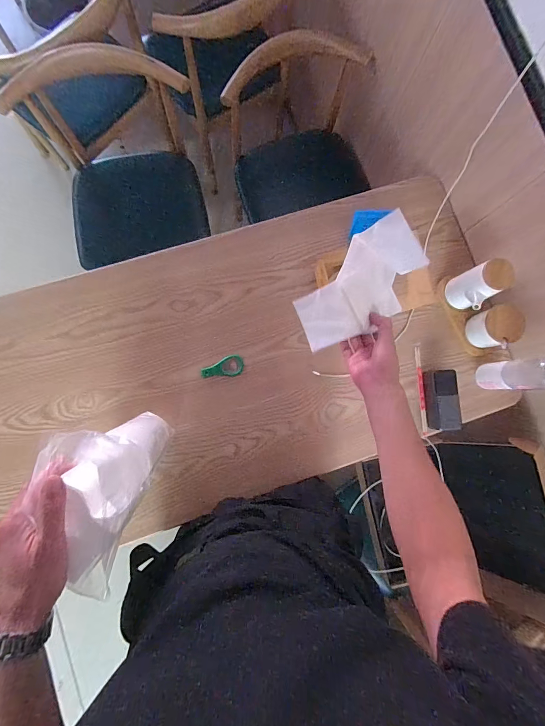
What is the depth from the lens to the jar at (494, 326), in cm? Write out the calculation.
Edge pixels: (464, 327), (525, 327)
Actual size across the line of sight ≈ 12.6 cm
Size in pixels = 525 - 464 = 61 px
Focal length ≈ 340 px
Distance from the camera = focal length * actual size / size in pixels = 340 * 12.6 / 61 = 70.2 cm
